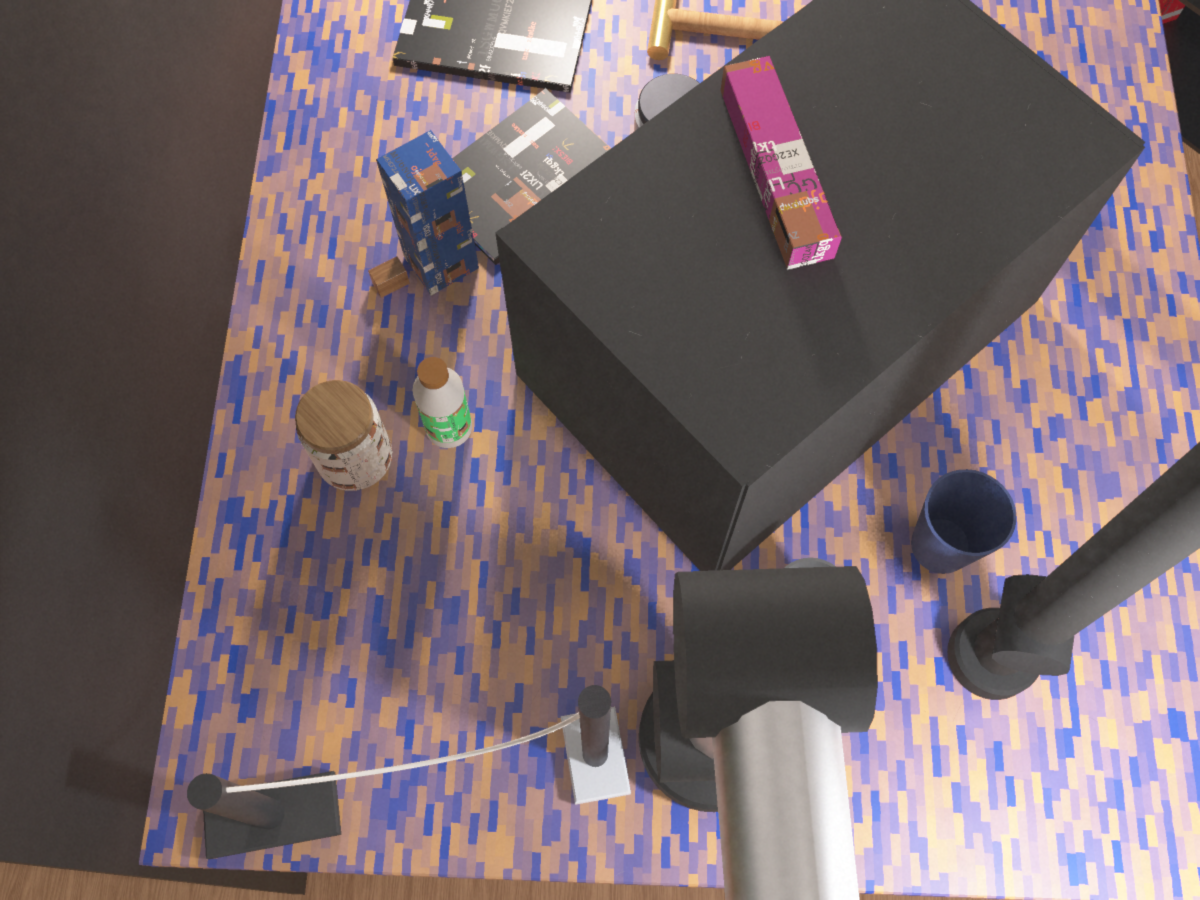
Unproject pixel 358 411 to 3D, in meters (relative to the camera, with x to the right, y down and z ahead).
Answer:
(-0.242, -0.039, 1.215)

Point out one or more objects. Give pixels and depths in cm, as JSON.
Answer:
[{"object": "jar", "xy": [343, 435], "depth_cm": 120.5}, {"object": "block", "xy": [389, 276], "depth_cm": 137.3}]

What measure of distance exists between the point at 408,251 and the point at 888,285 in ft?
1.845

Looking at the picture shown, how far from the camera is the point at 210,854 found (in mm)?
1158

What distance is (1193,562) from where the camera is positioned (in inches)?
50.46

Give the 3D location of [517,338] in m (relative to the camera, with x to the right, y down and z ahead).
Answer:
(-0.085, -0.116, 1.257)

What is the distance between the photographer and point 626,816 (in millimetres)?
1186

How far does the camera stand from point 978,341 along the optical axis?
1.302 meters

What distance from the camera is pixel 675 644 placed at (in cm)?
82.5

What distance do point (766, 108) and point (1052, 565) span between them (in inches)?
22.54

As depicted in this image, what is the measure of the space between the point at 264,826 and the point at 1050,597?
2.422 feet

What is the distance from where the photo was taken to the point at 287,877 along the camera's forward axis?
1729 mm

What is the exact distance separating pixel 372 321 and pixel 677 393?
0.494 meters

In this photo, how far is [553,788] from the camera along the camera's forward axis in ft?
3.923

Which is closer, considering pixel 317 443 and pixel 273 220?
pixel 317 443

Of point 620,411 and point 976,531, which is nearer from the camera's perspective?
point 620,411

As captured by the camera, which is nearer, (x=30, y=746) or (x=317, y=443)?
(x=30, y=746)

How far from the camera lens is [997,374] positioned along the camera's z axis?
136.2cm
